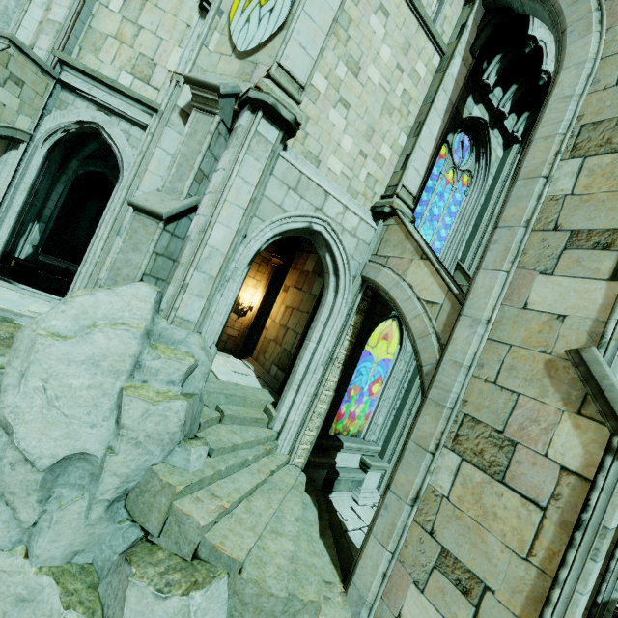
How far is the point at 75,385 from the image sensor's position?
460 cm

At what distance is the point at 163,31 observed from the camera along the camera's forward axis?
10.1 meters

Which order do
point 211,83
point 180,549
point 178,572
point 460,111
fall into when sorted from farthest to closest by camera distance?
point 460,111, point 211,83, point 180,549, point 178,572

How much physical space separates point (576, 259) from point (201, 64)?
311 inches

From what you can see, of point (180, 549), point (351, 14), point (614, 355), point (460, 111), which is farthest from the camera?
point (460, 111)

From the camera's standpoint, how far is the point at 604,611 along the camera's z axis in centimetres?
609

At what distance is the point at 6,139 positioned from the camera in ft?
29.5

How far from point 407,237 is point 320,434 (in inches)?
236

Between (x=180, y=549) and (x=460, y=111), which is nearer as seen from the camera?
(x=180, y=549)

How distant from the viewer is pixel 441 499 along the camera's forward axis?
5.02 m

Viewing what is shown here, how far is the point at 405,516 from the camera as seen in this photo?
5312 millimetres

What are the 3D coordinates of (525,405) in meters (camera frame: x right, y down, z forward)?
(3.22, 1.43, 4.59)

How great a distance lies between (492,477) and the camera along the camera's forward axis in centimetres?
460

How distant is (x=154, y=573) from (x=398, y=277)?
6.91m

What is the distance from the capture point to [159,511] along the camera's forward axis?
16.3 ft

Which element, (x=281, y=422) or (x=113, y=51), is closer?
(x=281, y=422)

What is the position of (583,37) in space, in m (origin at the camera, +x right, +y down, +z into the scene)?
(5.12, -5.07, 5.76)

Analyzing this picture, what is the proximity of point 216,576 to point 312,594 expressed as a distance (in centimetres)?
165

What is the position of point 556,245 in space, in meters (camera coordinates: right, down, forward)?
(4.00, -1.02, 5.00)

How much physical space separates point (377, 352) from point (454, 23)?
10.7 m

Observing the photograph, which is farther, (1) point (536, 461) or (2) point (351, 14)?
(2) point (351, 14)

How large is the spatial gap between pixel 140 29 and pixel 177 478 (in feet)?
43.2

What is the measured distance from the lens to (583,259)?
15.3 feet
